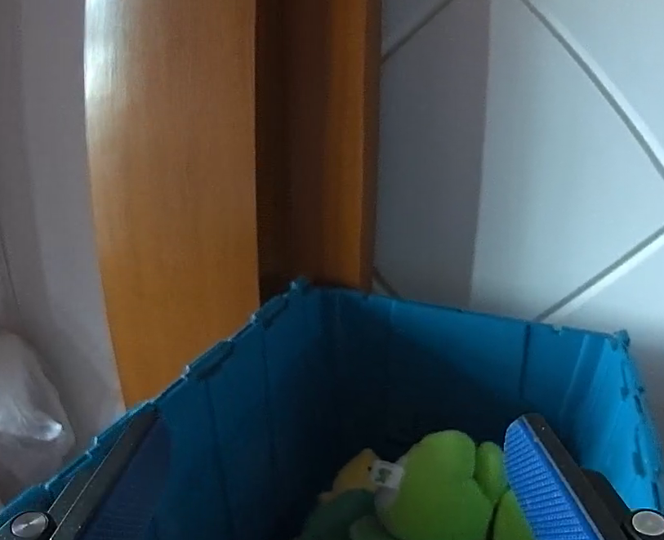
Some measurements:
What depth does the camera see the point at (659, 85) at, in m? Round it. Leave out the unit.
0.50
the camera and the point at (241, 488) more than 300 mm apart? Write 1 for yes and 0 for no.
1
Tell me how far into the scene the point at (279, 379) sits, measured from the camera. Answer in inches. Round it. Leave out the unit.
21
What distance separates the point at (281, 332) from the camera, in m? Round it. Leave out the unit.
0.54
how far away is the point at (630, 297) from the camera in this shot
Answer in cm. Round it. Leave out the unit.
59
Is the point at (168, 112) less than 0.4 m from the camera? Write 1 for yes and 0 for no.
0
